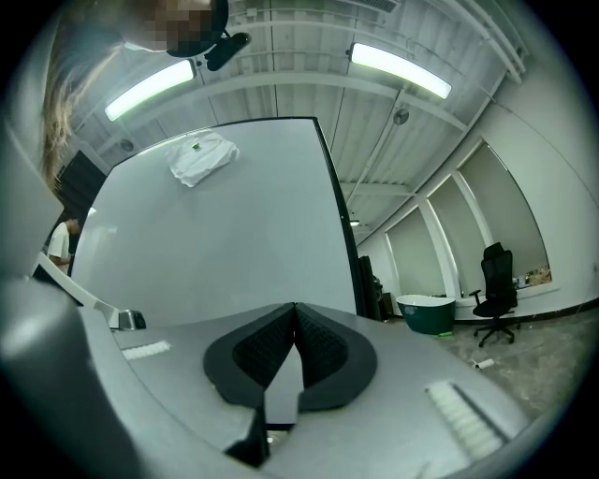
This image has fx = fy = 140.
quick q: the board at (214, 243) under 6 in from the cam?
no
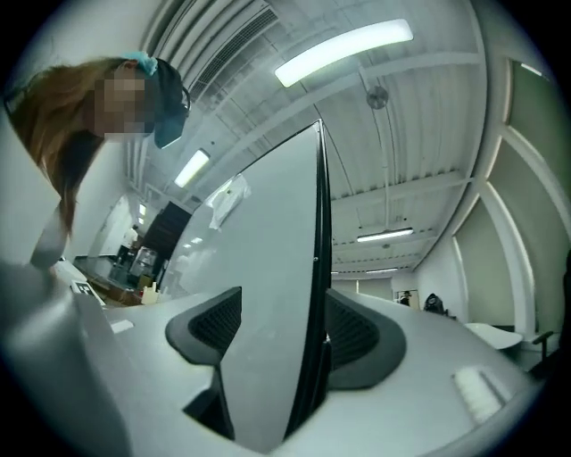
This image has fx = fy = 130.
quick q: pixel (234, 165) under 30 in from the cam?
no
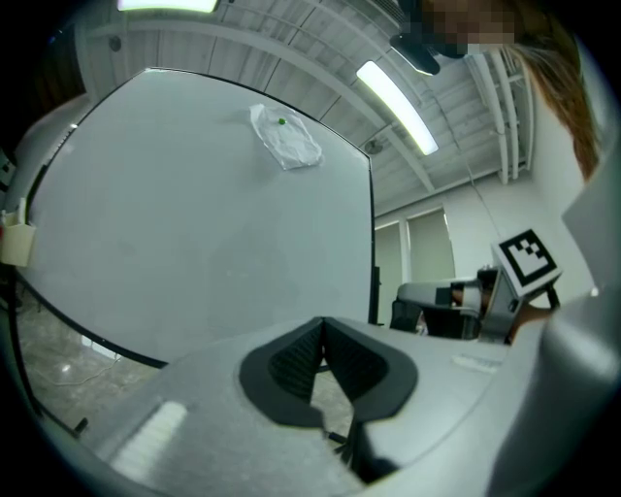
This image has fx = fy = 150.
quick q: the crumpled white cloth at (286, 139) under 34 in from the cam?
yes
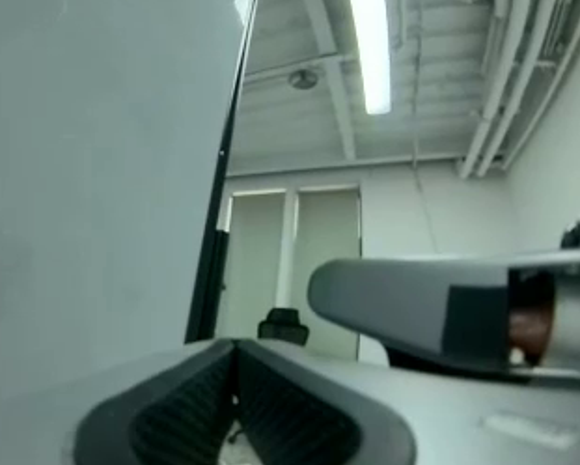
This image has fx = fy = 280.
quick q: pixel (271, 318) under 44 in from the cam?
no
